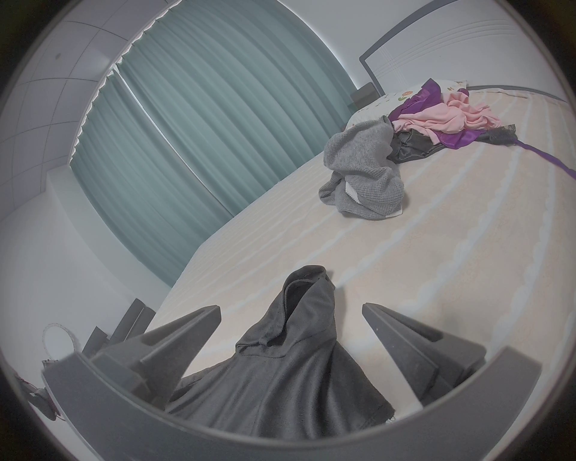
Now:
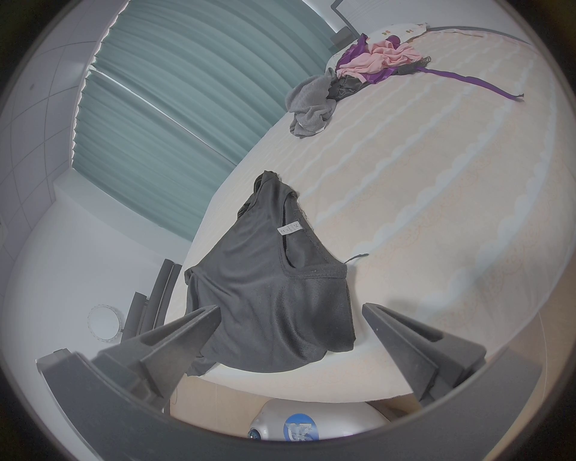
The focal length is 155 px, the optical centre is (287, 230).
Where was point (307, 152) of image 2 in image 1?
[384, 263]
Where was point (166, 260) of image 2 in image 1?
[136, 300]
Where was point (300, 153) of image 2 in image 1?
[361, 258]
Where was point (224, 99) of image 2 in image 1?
[233, 141]
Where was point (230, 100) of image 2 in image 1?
[239, 143]
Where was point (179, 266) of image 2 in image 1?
[151, 311]
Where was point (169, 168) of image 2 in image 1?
[161, 202]
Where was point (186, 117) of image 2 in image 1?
[190, 151]
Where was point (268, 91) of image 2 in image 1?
[281, 142]
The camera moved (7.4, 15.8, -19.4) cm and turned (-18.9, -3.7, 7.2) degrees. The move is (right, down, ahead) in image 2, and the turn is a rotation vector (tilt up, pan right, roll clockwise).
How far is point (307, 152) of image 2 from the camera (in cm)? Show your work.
Match in image 1: (384, 263)
Lens distortion: too large to triangulate
Depth ≈ 34.8 cm
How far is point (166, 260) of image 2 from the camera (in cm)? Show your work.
Match in image 1: (136, 300)
Lens distortion: too large to triangulate
Depth ≈ 197.8 cm
